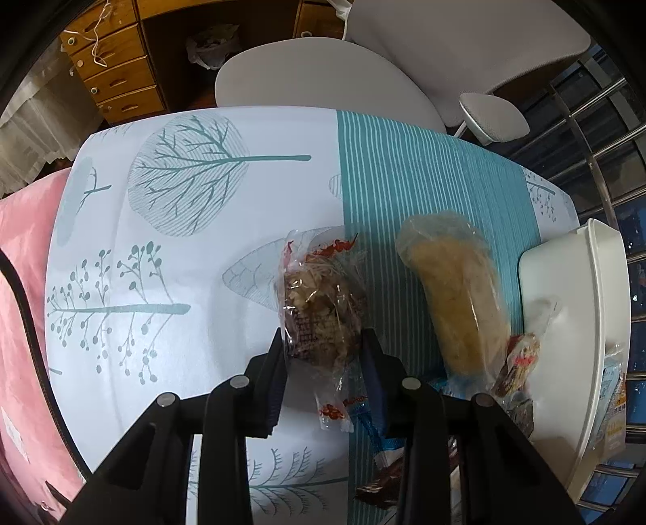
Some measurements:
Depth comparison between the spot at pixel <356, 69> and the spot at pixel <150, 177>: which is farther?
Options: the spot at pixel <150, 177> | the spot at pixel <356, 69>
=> the spot at pixel <356, 69>
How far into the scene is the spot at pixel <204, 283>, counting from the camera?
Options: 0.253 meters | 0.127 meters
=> 0.127 meters
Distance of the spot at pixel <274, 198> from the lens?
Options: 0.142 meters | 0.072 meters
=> 0.142 meters
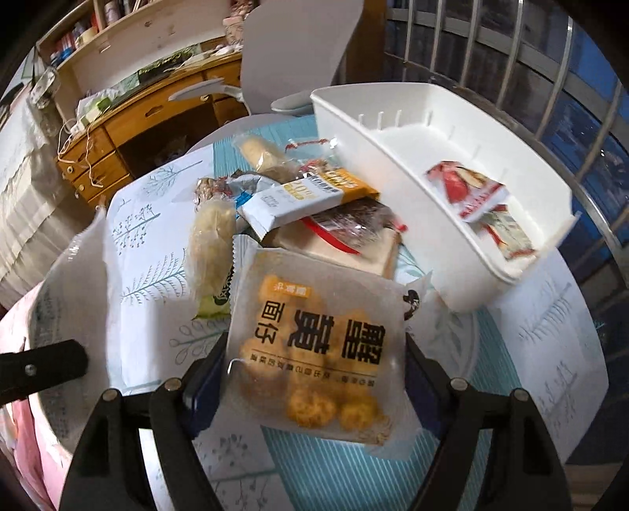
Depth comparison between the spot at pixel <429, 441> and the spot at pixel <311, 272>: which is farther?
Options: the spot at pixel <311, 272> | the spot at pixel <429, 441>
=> the spot at pixel <429, 441>
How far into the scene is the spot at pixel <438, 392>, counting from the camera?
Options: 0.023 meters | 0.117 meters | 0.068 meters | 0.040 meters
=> 0.068 meters
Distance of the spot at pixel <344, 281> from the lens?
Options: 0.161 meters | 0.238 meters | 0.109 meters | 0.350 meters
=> 0.109 meters
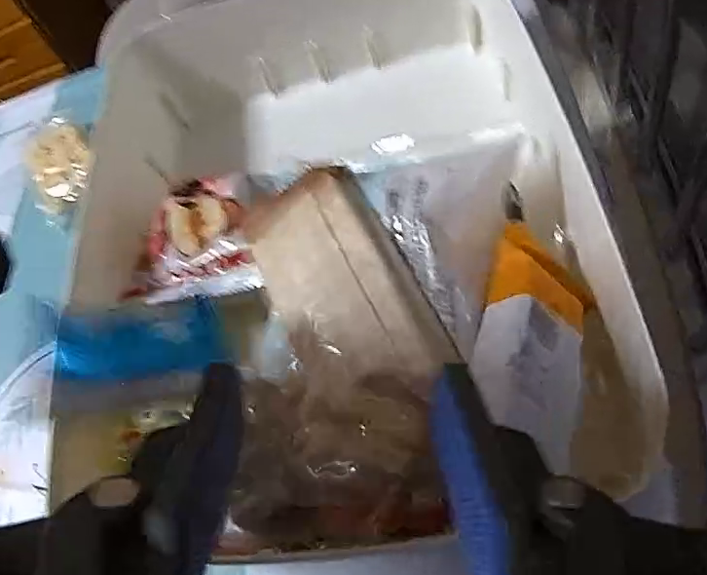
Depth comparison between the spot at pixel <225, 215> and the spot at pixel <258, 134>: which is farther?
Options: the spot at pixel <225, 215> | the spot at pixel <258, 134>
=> the spot at pixel <258, 134>
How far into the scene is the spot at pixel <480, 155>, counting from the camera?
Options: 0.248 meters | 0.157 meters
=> 0.248 meters
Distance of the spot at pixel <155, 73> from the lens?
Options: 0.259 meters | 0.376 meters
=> 0.376 meters
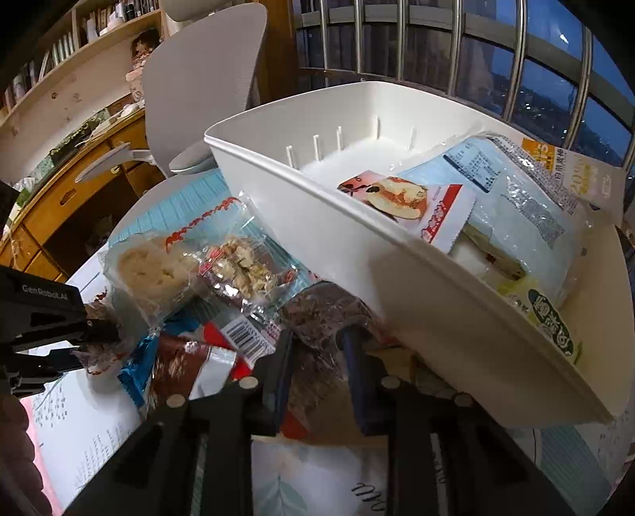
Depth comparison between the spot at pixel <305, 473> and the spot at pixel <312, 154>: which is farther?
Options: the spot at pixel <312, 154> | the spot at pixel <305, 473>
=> the spot at pixel <312, 154>
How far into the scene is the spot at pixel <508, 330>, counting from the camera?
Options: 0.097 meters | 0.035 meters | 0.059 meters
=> 0.059 meters
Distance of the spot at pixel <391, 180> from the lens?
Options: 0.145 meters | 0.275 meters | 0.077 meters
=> 0.145 meters
